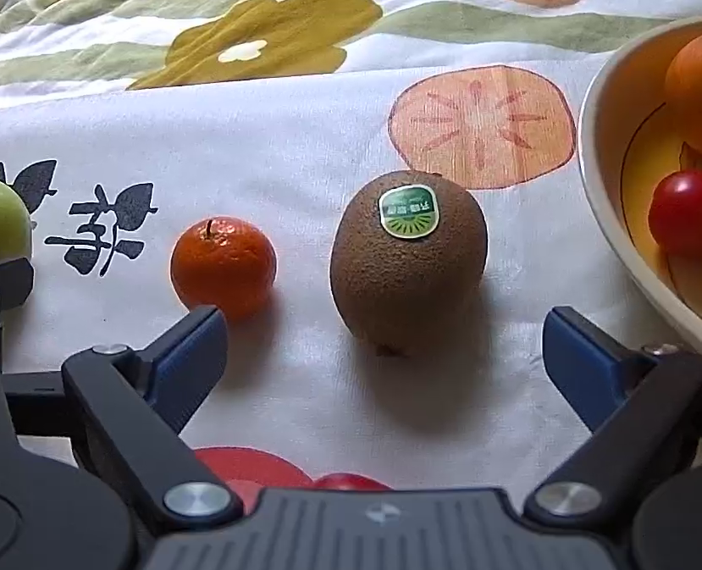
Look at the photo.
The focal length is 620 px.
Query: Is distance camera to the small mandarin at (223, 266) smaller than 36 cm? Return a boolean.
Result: true
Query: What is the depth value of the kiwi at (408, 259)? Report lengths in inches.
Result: 7.3 in.
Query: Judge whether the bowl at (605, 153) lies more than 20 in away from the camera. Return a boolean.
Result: false
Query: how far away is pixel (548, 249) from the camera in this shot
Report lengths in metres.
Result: I'd say 0.220 m.
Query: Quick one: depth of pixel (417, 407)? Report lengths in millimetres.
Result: About 194 mm from the camera.
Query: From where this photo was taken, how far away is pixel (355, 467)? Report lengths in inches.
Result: Maybe 7.3 in.
